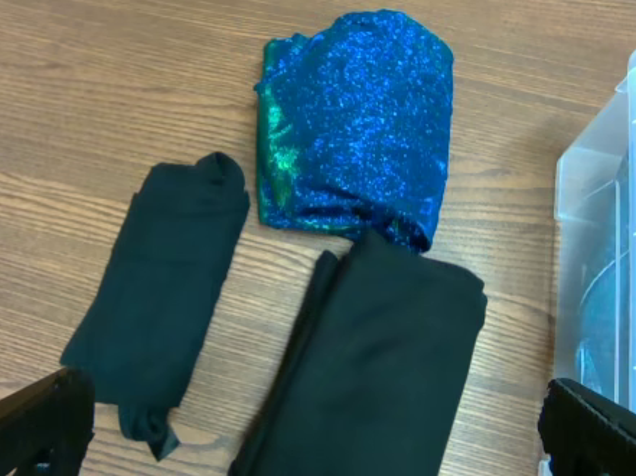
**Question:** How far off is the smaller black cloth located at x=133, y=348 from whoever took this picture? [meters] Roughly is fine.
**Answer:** 0.35 m.

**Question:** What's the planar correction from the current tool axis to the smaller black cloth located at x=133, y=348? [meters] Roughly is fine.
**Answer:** Left 0.14 m, then down 0.16 m.

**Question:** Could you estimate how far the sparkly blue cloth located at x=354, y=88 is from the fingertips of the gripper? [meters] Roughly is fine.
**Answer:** 0.32 m.

